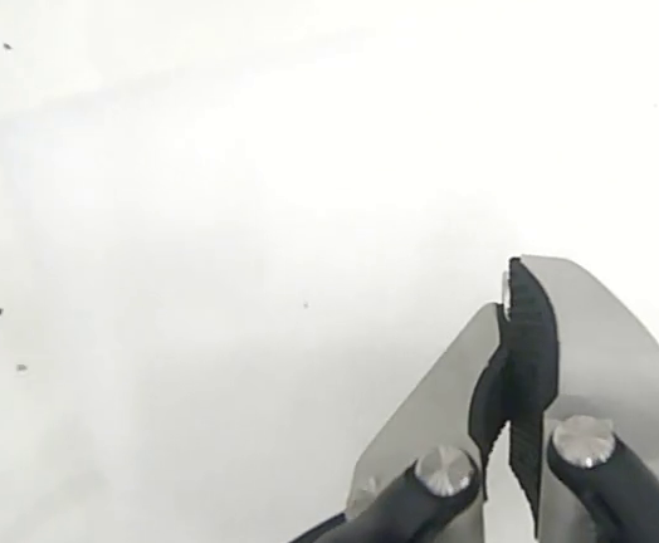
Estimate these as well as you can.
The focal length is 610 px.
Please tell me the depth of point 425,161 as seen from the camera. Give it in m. 0.170
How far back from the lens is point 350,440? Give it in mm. 159
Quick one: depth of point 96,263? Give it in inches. 6.9
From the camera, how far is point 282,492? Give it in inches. 6.2
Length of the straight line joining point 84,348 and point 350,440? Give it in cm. 7.3
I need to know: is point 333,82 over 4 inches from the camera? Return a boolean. True
